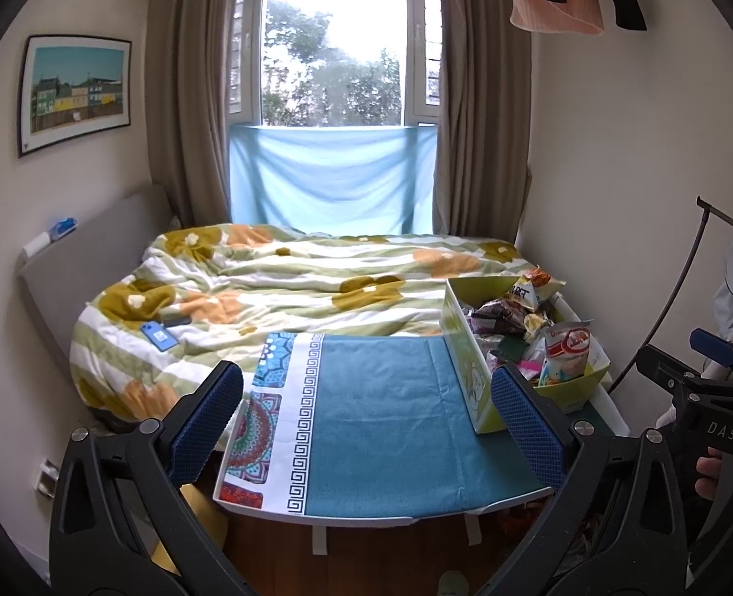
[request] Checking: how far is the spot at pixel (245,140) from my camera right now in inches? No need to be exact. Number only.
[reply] 56
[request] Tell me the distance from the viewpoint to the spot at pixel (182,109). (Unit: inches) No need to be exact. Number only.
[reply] 44
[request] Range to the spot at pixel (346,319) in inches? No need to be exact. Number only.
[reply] 40
